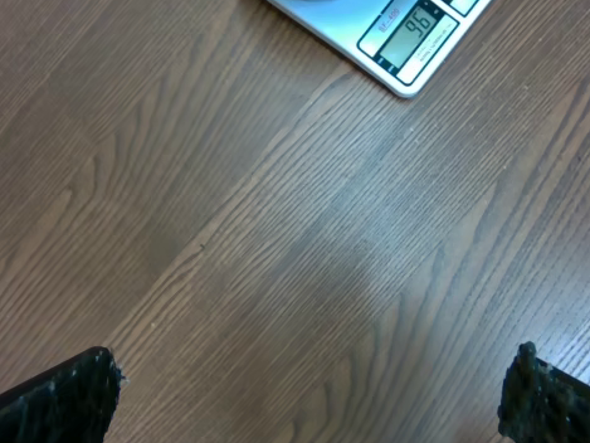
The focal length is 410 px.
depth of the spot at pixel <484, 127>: 0.326 metres
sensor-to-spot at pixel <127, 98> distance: 0.379 metres
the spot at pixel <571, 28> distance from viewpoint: 0.321 metres
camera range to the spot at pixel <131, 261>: 0.365 metres
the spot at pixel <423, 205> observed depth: 0.328 metres
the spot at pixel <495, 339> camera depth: 0.311 metres
